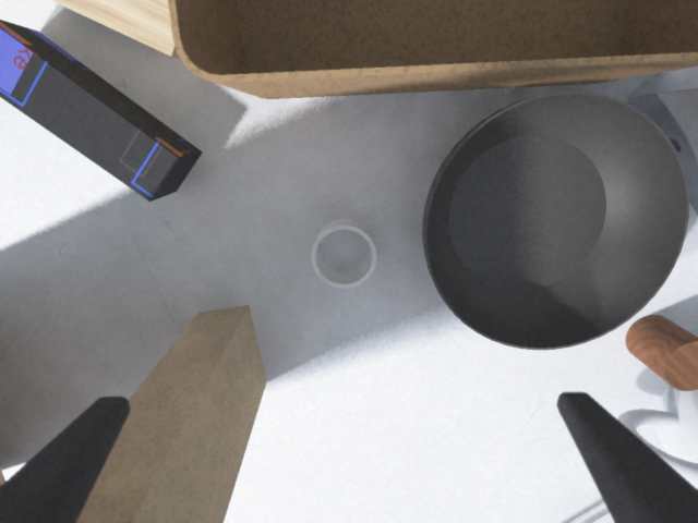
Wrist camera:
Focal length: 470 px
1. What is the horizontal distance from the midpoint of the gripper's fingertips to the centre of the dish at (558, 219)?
4.0 in
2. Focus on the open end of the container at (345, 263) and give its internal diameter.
1.1 in
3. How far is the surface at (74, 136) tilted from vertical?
90 deg
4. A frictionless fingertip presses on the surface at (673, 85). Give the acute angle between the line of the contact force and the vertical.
90 deg
